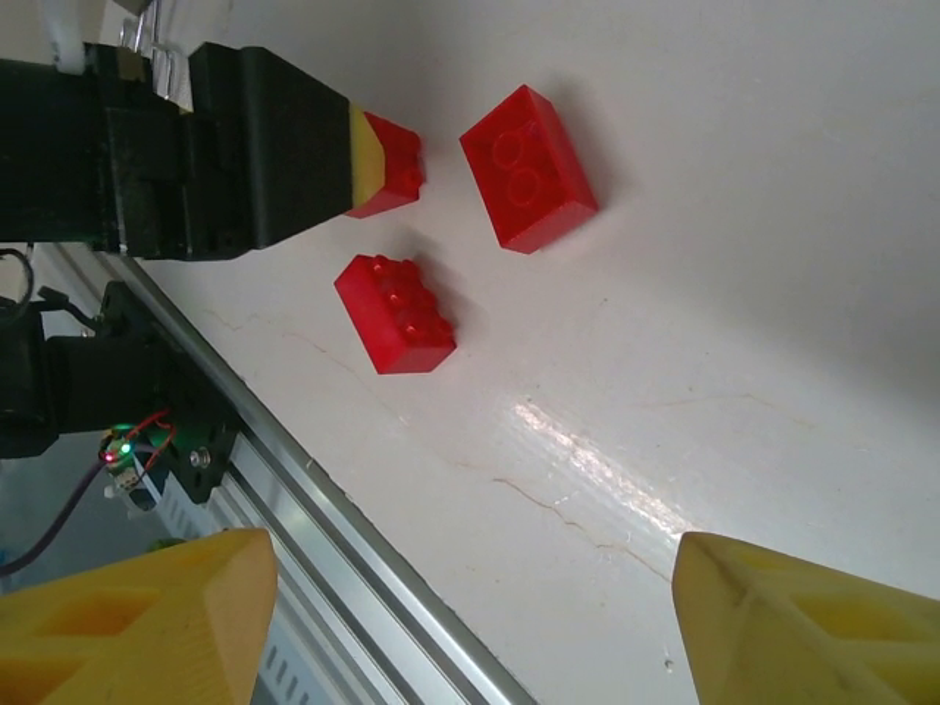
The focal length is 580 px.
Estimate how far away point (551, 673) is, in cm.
21.8
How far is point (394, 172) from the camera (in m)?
0.244
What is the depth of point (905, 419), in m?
0.152
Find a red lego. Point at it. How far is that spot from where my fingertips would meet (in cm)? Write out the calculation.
Where the fingertips would meet: at (475, 558), depth: about 9.4 cm
Red lego: at (526, 169), depth: about 20.0 cm
Ahead = object depth - fingertip depth = 20.0 - 9.4 = 10.6 cm
Right of the fingertips: about 1.9 cm
Down from the fingertips: about -9.7 cm
Straight-line distance = sqrt(ahead^2 + right^2 + down^2) = sqrt(10.6^2 + 1.9^2 + (-9.7)^2) = 14.5 cm
